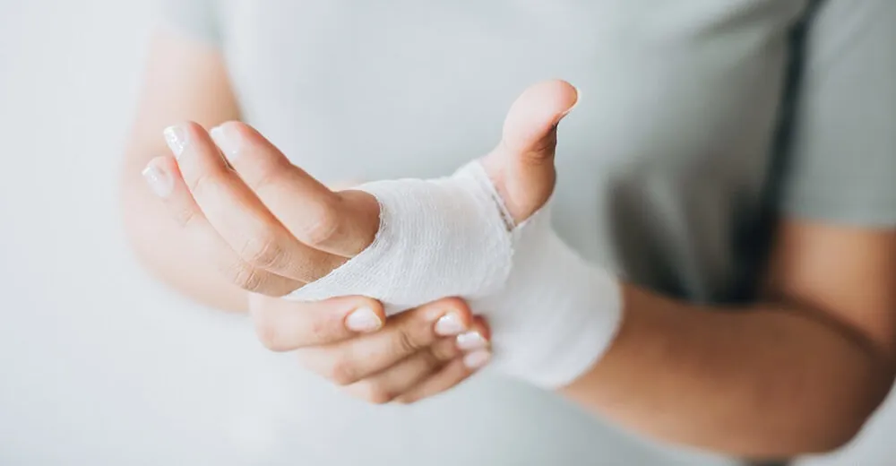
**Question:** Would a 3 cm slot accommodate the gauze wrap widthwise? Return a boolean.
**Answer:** false

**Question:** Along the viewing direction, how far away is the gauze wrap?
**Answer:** approximately 55.7 cm

